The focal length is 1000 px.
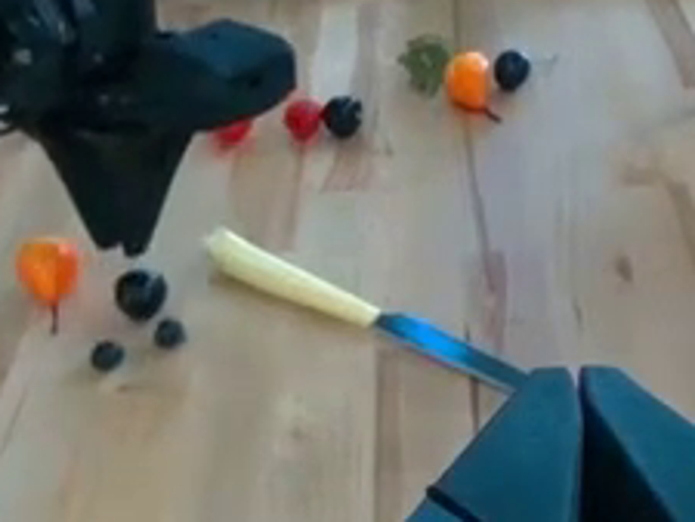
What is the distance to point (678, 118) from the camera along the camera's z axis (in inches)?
23.36

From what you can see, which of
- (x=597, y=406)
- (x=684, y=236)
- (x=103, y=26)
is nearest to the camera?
(x=597, y=406)

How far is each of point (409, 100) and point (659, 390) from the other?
0.281 m

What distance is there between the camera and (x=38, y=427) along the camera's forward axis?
475 mm

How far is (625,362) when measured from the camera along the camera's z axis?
17.83 inches

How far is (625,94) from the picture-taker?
2.038 feet

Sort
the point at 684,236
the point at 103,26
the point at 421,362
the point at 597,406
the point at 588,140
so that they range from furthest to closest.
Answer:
1. the point at 588,140
2. the point at 684,236
3. the point at 421,362
4. the point at 103,26
5. the point at 597,406

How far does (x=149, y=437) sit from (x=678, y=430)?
398 millimetres

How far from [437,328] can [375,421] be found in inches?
2.42

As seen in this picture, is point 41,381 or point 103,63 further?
point 41,381

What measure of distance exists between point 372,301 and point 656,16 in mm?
339

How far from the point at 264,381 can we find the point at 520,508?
0.411 metres

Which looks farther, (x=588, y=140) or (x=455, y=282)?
(x=588, y=140)

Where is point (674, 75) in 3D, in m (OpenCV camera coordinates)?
(0.214, -0.121, 0.630)

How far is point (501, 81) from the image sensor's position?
63.6 centimetres

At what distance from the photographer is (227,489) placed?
0.433m

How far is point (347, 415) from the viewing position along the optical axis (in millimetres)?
454

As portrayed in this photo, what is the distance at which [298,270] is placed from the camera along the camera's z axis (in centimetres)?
52.0

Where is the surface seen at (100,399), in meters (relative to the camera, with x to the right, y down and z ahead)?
(-0.110, 0.064, 0.483)

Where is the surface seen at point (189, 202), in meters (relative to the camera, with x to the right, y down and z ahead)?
(-0.087, -0.034, 0.592)

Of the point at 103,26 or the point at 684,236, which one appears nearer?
the point at 103,26

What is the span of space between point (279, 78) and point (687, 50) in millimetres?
343

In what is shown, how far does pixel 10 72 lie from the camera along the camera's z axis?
0.409m
